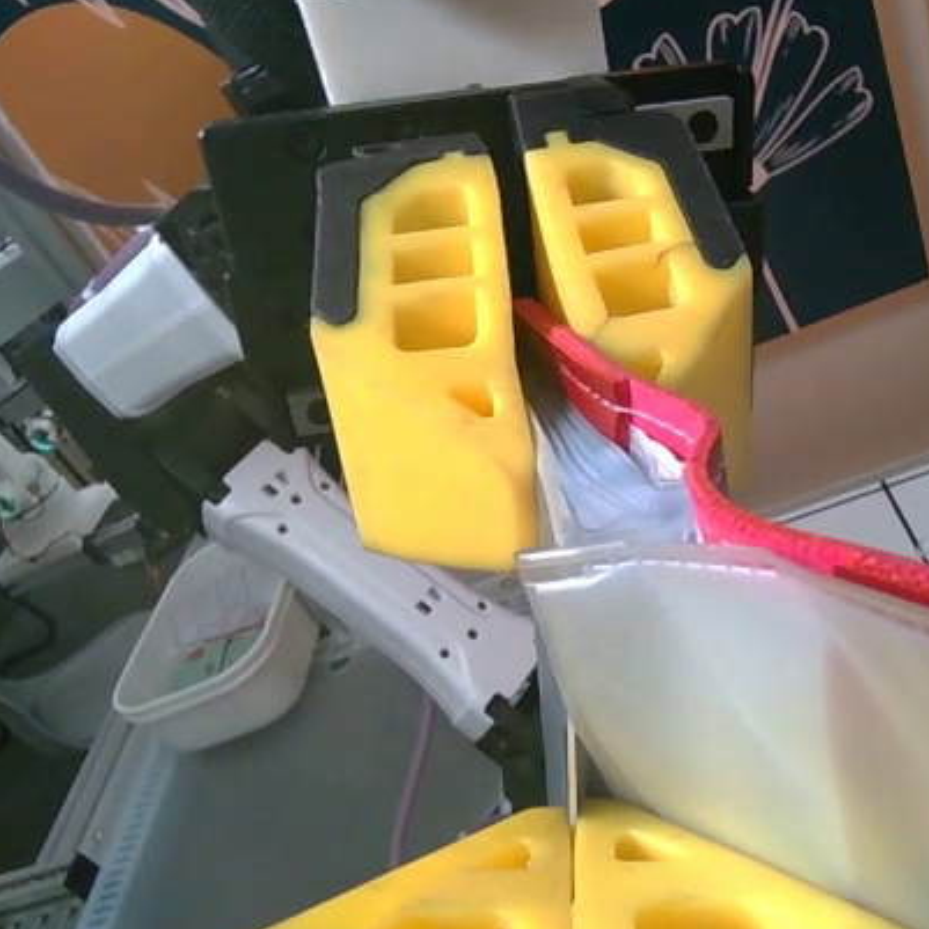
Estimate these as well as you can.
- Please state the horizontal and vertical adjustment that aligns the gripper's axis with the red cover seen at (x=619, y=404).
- Right: 0.5 cm; up: 4.1 cm.
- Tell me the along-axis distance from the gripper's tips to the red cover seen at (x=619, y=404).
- Roughly 2.2 cm.
